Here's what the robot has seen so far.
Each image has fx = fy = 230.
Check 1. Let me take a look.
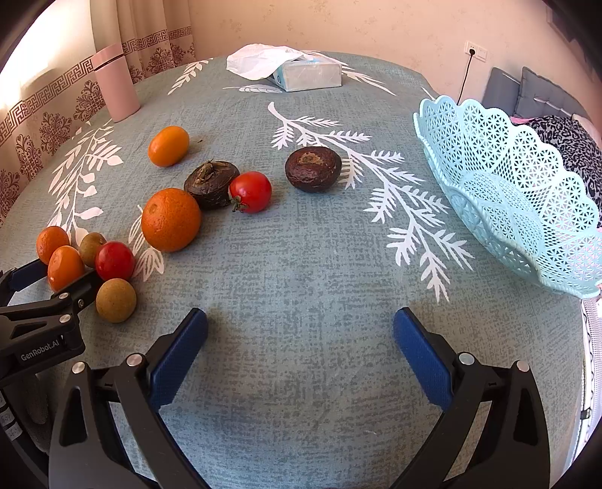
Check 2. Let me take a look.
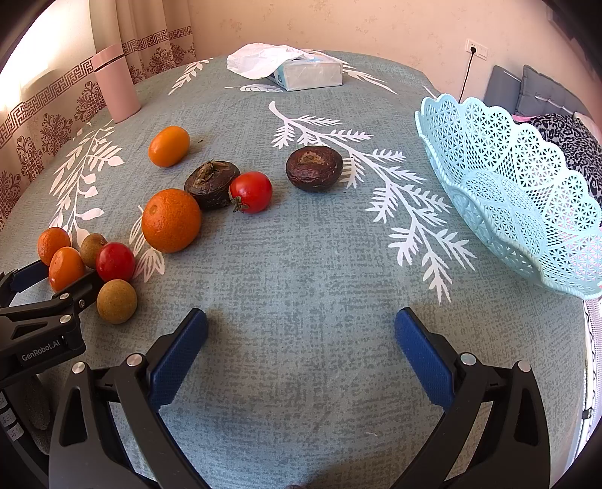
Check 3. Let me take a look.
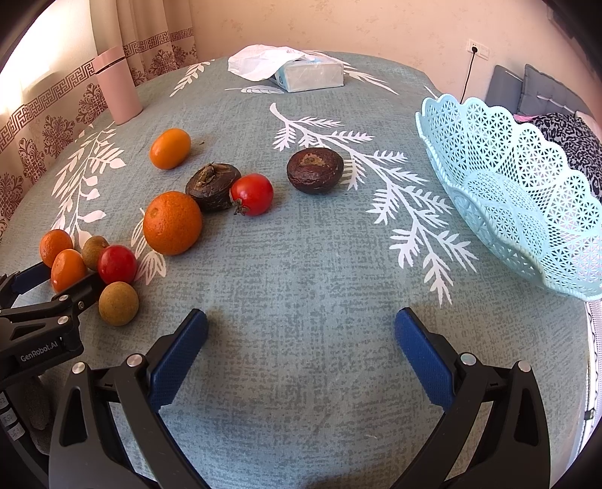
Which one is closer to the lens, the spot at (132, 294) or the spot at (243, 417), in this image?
the spot at (243, 417)

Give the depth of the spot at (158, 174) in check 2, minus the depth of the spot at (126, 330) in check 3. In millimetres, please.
78mm

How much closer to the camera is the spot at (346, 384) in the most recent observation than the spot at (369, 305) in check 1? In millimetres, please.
23mm

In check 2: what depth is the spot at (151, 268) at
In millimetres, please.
approximately 129mm

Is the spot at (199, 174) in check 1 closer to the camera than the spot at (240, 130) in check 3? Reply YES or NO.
YES

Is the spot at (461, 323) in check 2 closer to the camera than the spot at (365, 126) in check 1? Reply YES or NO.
YES

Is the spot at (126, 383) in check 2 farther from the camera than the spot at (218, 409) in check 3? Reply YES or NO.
NO

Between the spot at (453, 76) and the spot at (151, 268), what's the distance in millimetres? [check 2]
approximately 1574mm

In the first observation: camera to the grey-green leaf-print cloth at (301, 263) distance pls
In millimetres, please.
approximately 129mm

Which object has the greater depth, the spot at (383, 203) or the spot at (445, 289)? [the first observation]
the spot at (383, 203)

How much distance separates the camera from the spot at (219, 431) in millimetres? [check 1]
approximately 76mm

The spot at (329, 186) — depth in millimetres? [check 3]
approximately 147mm

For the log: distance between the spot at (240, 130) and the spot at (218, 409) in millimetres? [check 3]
approximately 240mm

